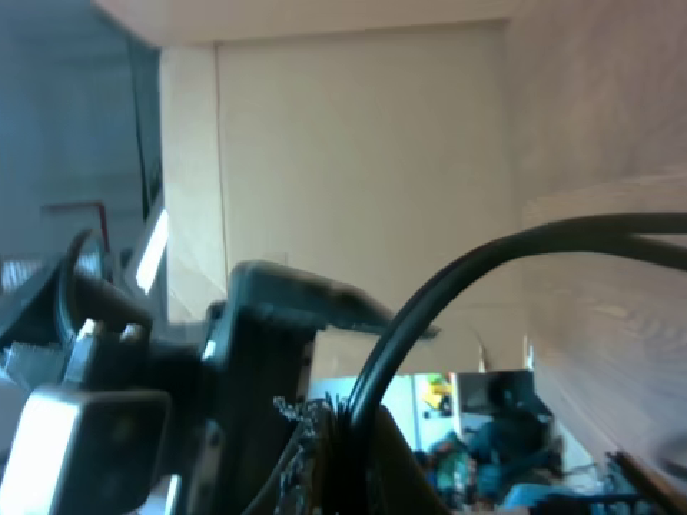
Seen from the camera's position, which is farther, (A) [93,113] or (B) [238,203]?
(A) [93,113]

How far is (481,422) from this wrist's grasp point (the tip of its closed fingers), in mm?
4668

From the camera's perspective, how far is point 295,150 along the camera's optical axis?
1096 millimetres

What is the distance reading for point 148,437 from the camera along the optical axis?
169 millimetres

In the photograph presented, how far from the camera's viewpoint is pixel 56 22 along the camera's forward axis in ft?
11.087

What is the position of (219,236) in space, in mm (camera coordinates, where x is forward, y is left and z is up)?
(1132, 296, 50)

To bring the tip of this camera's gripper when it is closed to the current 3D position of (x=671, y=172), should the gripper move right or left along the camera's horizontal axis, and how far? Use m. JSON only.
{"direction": "right", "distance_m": 0.323}

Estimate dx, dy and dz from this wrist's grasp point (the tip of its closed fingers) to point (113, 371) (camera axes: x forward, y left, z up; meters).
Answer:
(0.072, 0.084, -0.006)

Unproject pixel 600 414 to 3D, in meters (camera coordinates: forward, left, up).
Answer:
(0.670, -0.380, -0.232)

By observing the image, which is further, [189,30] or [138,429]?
[189,30]

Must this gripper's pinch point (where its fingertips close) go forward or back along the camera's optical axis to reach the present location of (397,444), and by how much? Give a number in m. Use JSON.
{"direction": "back", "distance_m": 0.021}

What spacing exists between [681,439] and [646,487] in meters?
0.093

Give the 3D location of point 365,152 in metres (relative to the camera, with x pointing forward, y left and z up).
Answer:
(1.074, -0.053, 0.243)

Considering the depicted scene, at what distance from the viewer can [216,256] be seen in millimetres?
1135

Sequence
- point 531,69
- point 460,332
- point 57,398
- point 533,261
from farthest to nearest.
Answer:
point 460,332 → point 533,261 → point 531,69 → point 57,398

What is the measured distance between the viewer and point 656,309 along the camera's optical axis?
49.7 centimetres

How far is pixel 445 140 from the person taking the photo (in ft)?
3.444

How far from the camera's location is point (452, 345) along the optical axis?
1068 millimetres

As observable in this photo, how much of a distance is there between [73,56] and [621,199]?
395.4cm

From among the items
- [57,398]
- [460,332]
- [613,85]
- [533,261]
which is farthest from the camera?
[460,332]

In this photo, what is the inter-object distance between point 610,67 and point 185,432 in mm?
611

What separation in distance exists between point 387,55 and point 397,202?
335mm

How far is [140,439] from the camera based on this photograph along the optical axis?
0.545ft

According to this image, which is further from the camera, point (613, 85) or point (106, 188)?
point (106, 188)

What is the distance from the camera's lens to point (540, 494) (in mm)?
487

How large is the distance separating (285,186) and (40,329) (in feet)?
2.963

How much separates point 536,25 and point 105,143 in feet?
11.392
